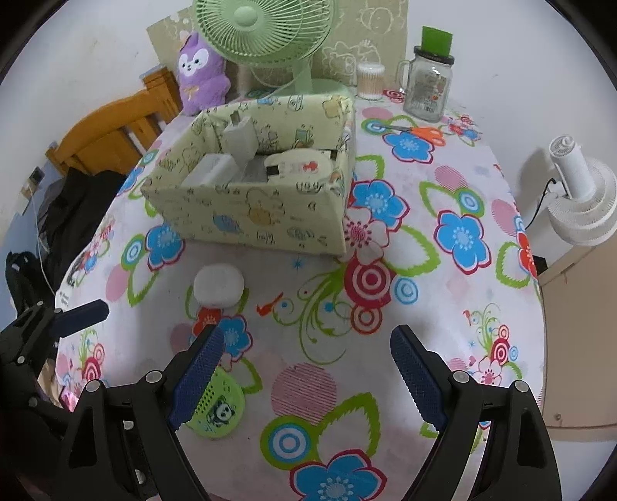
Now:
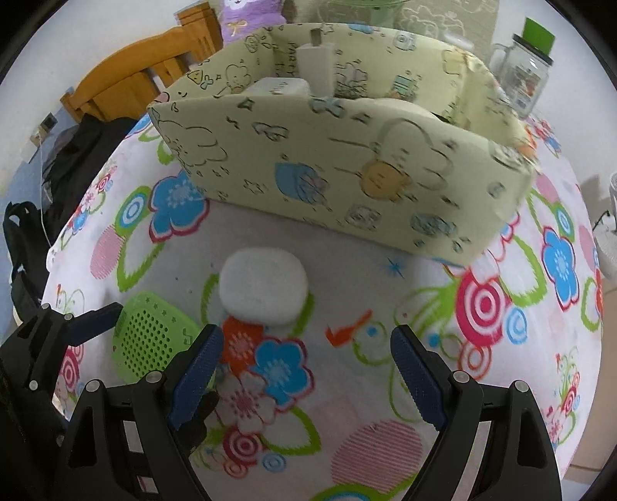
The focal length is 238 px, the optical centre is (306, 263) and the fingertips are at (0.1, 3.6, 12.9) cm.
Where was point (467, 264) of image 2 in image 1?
[350, 253]
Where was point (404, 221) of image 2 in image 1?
[285, 234]
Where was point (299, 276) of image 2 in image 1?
[238, 278]
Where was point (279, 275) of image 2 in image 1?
[226, 279]
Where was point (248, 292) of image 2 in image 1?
[210, 291]
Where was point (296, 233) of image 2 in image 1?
[236, 253]
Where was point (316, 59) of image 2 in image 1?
[236, 136]
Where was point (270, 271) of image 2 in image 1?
[221, 277]
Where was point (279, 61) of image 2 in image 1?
[219, 133]
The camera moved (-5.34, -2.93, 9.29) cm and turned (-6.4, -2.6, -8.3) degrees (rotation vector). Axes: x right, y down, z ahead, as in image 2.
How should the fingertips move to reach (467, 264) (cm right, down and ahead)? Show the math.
Same point in image 1: (350, 253)
Lens distortion: too large to triangulate
Estimated depth: about 11.9 cm
Right of the camera: about 9.7 cm
Down from the camera: about 0.0 cm
Offset = (right, down, depth) - fingertips = (9.7, 0.0, 11.9) - (0.1, 3.6, 12.9) = (9.6, -3.6, -1.0) cm
Between the fingers? no
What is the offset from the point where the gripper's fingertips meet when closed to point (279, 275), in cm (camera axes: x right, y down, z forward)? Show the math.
Same point in image 1: (226, 279)
Lens distortion: too large to triangulate
Estimated depth: about 13.2 cm
Right of the camera = (x - centre x) * depth / focal length = (279 - 306) * 13.2 / 238 = -1.5 cm
Down from the camera = (y - centre y) * depth / focal length = (275 - 263) * 13.2 / 238 = 0.7 cm
Offset = (right, down, depth) - fingertips = (-1.5, 0.7, 13.2) - (0.1, 3.6, 12.9) = (-1.6, -2.9, 0.3) cm
Between the fingers? no
